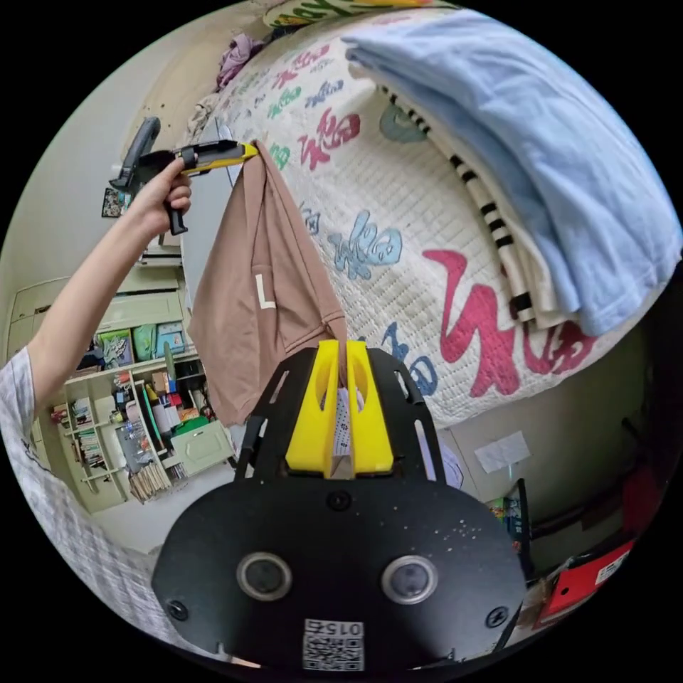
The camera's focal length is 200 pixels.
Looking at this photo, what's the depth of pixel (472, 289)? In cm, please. about 16.0 cm
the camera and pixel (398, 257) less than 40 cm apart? yep
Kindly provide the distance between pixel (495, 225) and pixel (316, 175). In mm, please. about 239 mm
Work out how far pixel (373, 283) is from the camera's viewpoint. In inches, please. about 8.3 in
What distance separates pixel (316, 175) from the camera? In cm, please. about 21.9 cm
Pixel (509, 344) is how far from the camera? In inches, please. about 5.8 in
